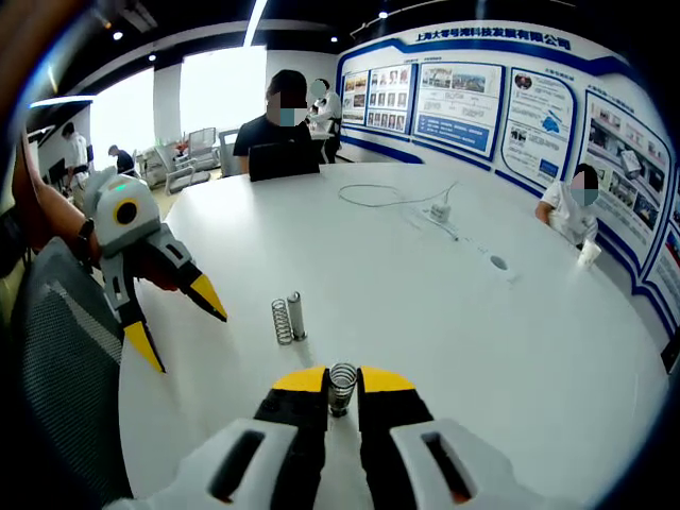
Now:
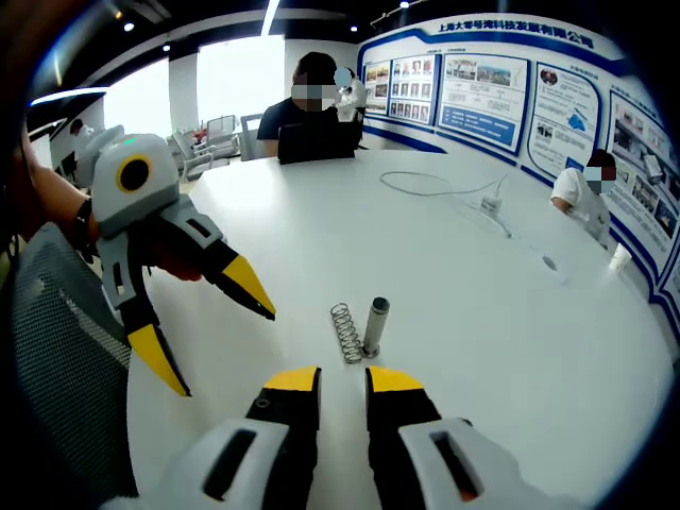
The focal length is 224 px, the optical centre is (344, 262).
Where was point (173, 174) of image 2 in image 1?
[155, 210]
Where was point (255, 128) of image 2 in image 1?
[232, 142]
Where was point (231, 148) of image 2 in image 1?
[211, 160]
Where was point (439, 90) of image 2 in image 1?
[415, 99]
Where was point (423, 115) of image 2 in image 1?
[399, 124]
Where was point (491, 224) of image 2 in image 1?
[438, 229]
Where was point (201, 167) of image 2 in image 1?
[183, 179]
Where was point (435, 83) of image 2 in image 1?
[411, 92]
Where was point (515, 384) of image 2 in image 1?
[436, 371]
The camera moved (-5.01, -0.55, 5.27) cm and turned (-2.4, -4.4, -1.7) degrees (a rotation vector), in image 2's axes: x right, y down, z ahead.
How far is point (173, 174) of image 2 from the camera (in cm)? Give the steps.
Match in image 1: (155, 210)
Lens distortion: too large to triangulate
Estimated depth ~ 11.7 cm
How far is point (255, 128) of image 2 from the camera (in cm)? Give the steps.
Match in image 1: (232, 142)
Lens distortion: too large to triangulate
Estimated depth ~ 114.5 cm
